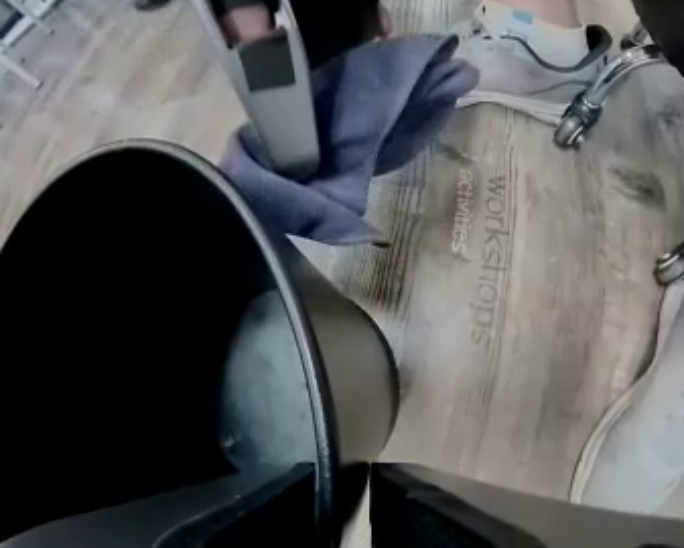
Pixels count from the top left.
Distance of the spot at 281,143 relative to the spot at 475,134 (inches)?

Around 12.0 inches, point to point.

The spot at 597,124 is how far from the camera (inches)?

The camera is 12.6 inches from the spot at 597,124.

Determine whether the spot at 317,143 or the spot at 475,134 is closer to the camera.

It looks like the spot at 317,143 is nearer.

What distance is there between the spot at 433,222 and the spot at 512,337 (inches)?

About 5.8 inches, straight-line.

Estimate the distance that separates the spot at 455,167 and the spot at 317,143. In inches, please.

~9.9 inches

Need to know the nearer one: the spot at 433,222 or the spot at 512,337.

The nearer one is the spot at 512,337.

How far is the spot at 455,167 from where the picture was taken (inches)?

13.5 inches from the camera.

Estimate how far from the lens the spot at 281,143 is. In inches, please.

Roughly 5.5 inches from the viewpoint.

